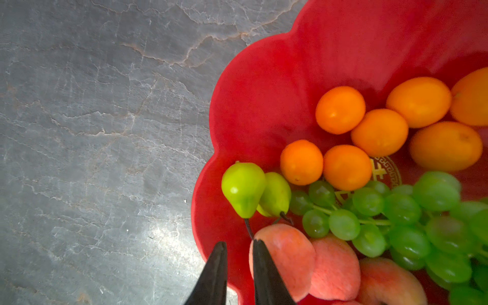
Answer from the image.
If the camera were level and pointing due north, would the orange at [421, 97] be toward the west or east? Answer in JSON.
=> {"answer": "east"}
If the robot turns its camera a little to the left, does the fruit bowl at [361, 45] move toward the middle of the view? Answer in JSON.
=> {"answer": "no"}
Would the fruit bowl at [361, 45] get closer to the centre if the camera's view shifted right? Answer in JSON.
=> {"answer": "yes"}
